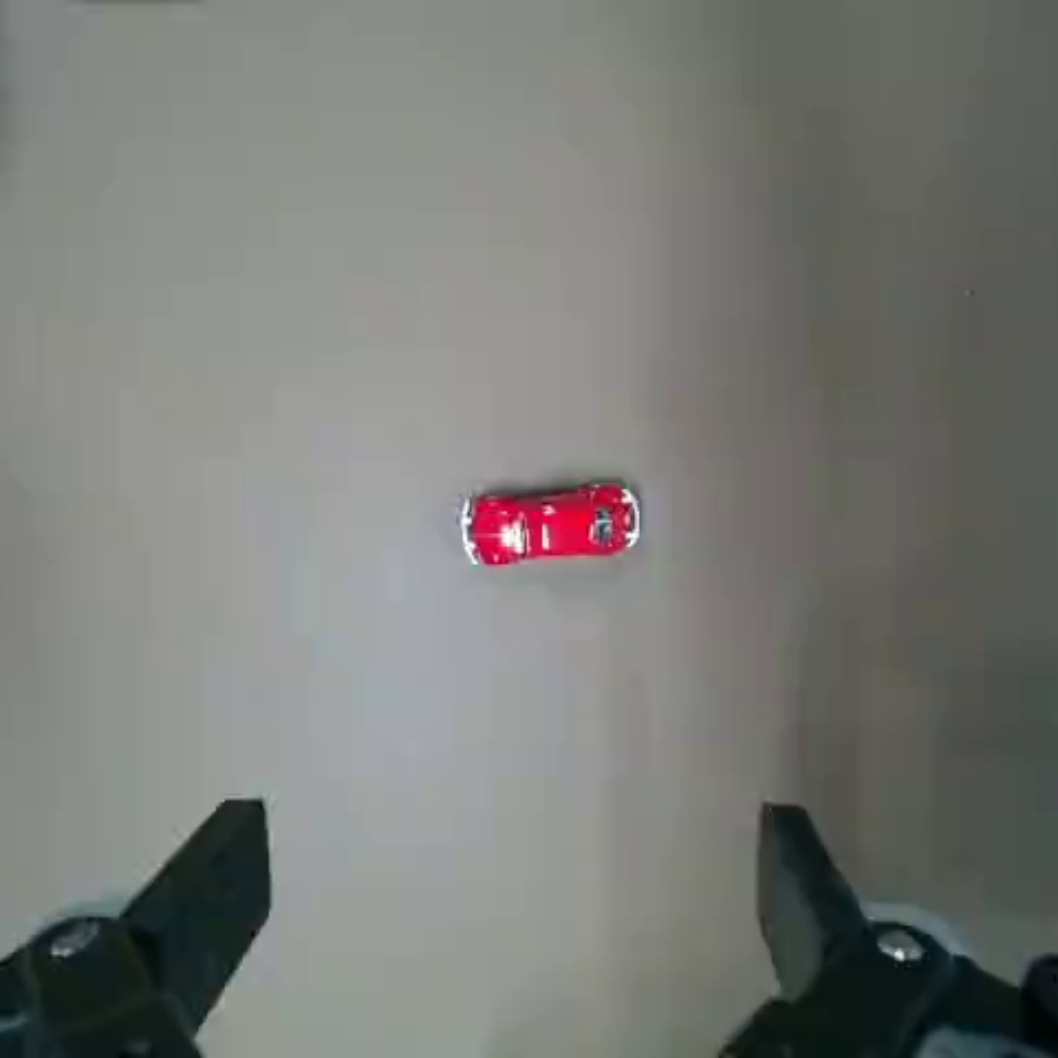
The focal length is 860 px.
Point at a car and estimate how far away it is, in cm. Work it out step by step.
Location: (549, 527)
Edge pixels: (464, 531), (639, 515)
Size in pixels = √((639 − 464)² + (531 − 515)²) = 176 px
True size ≈ 11.7 cm
Distance from the camera = focal length × true size / size in pixels = 860 × 11.7 / 176 = 57.2 cm
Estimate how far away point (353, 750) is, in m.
0.615
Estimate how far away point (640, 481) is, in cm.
58.1
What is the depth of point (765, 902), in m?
0.132
